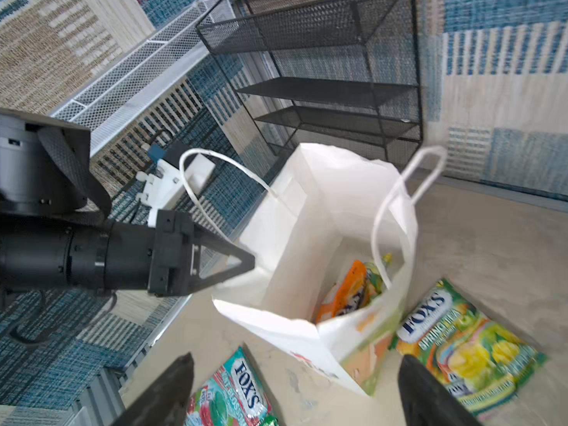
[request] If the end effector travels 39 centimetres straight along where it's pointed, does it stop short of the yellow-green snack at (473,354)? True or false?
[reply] false
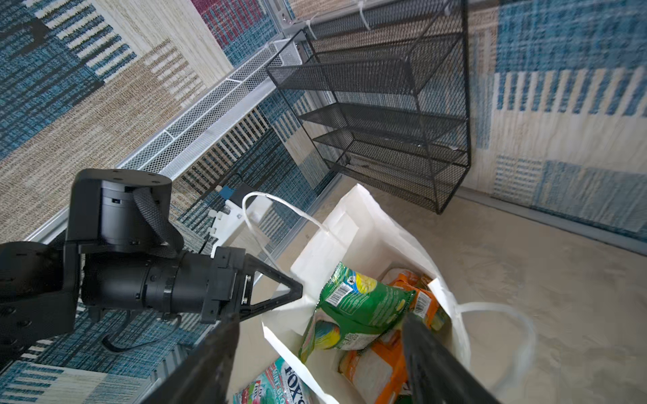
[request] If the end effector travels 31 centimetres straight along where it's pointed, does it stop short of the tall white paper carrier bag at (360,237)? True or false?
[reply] false
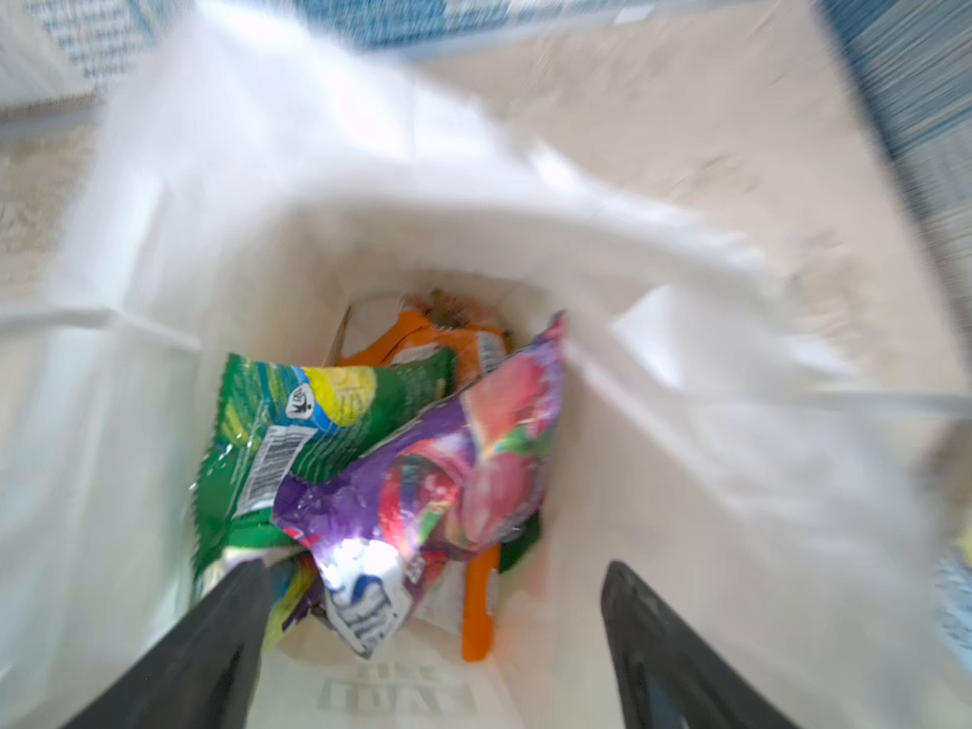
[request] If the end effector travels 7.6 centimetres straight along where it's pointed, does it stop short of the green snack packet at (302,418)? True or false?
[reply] false
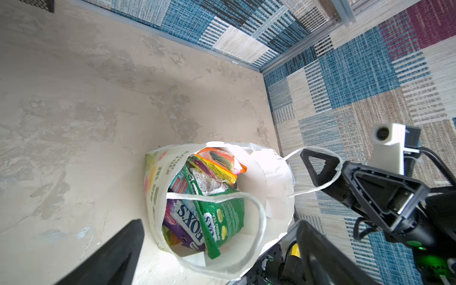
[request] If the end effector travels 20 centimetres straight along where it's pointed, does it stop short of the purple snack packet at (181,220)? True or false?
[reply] false
